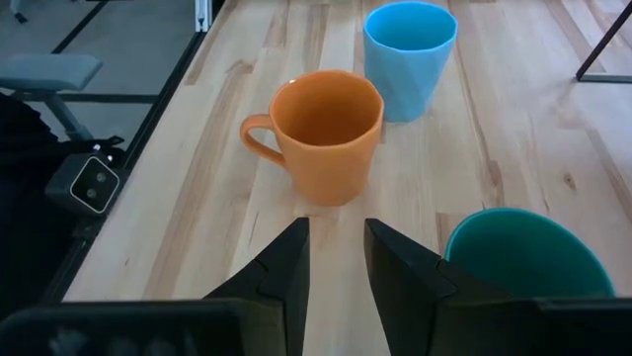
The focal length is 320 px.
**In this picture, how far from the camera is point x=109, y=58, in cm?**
Its depth is about 187.0 cm.

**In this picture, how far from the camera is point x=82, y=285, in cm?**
Its depth is about 27.8 cm.

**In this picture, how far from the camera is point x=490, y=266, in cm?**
Its depth is about 21.2 cm.

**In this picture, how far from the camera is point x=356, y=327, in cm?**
Its depth is about 24.3 cm.

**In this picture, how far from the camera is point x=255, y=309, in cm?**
Its depth is about 3.5 cm.

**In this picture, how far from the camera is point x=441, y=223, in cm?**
Its depth is about 28.5 cm.

